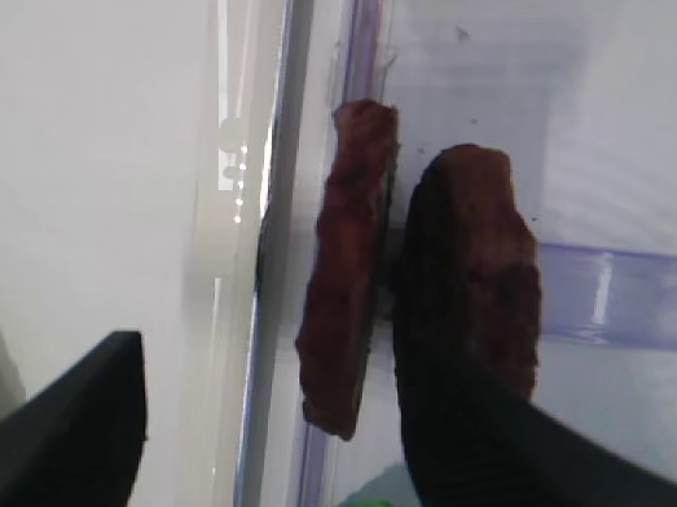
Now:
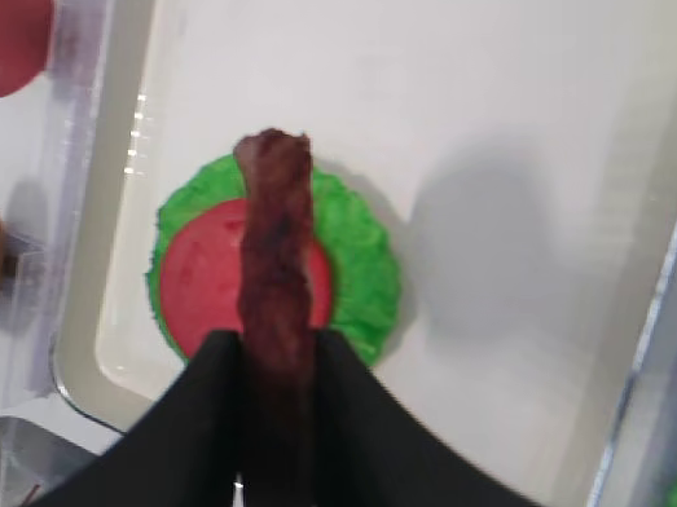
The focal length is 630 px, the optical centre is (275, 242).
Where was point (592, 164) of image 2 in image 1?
[173, 228]
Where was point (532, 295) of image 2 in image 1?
hidden
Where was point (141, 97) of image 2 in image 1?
out of view
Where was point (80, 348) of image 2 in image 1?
out of view
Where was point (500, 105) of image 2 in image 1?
[61, 174]
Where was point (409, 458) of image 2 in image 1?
on the gripper
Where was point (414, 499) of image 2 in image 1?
on the gripper
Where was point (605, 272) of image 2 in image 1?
[212, 340]
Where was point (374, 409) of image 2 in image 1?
on the gripper
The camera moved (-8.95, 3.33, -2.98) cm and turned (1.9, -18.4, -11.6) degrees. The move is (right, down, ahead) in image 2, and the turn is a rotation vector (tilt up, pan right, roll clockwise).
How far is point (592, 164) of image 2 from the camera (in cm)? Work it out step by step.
Match in image 1: (173, 228)
Lens distortion: small
Corrected for the turn = (173, 228) rotated by (-1.9, 18.4, 11.6) degrees = (378, 249)
Shift in x = 378 - 592 = -214 px
Pixels from centre = 378 - 275 = 103 px
Depth = (focal length * move right - pixels from centre * move ahead) / shift = (630 * (-8.95) - 103 * (-2.98)) / (-214) = (-5638.5 - (-306.94)) / (-214) = -5331.56 / (-214) = 24.9 cm
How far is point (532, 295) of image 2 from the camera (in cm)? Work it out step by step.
Match in image 1: hidden, so can't triangulate
Estimated depth: about 26.6 cm
